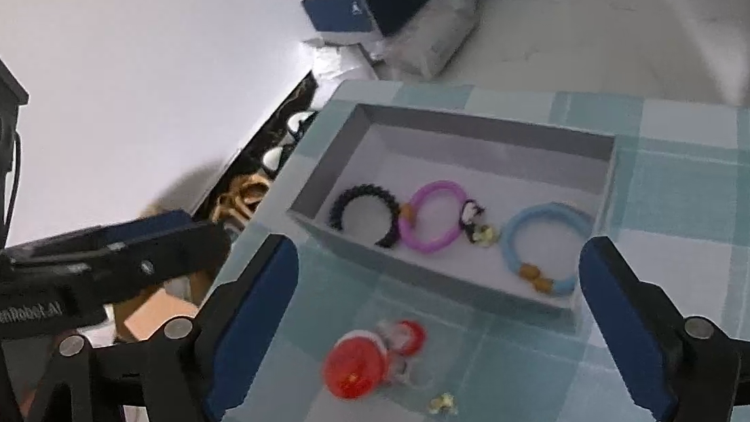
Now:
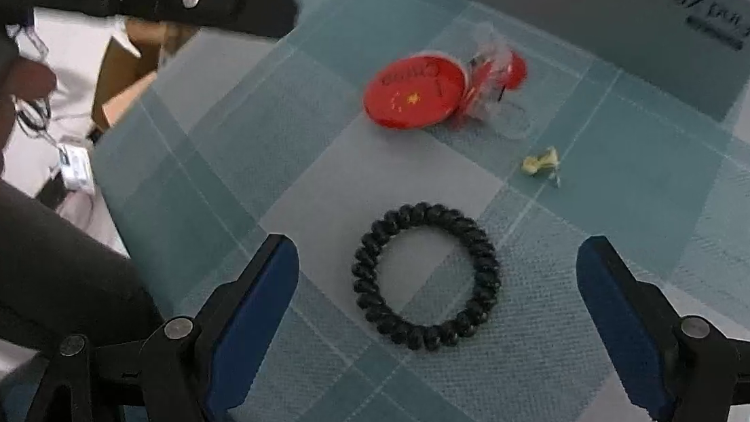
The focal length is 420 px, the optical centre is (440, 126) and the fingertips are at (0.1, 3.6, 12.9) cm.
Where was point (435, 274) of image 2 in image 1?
out of view
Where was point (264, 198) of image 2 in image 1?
out of view
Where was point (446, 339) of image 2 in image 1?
out of view
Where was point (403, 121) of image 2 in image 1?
[350, 392]
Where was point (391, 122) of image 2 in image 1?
[344, 393]
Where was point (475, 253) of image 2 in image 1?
out of view
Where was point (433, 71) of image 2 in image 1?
[362, 352]
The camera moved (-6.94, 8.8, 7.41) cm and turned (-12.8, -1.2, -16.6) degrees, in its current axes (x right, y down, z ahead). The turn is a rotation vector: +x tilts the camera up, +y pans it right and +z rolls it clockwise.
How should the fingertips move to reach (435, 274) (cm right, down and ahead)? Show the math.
In image 1: out of view, so can't triangulate
Depth ≈ 13.9 cm
Right of the camera ≈ -0.2 cm
Down from the camera ≈ 5.1 cm
Offset = (right, down, depth) − fingertips = (-0.2, 5.1, 13.9) − (0.1, 3.6, 12.9) = (-0.3, 1.5, 1.0) cm
Would the fingertips close on that exact spot? maybe
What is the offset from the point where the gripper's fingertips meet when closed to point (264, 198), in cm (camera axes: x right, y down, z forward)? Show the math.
In image 1: out of view, so can't triangulate
Depth ≈ 16.5 cm
Right of the camera ≈ -7.5 cm
Down from the camera ≈ 3.1 cm
Offset = (right, down, depth) − fingertips = (-7.5, 3.1, 16.5) − (0.1, 3.6, 12.9) = (-7.6, -0.5, 3.6) cm
Would the fingertips close on that exact spot? no
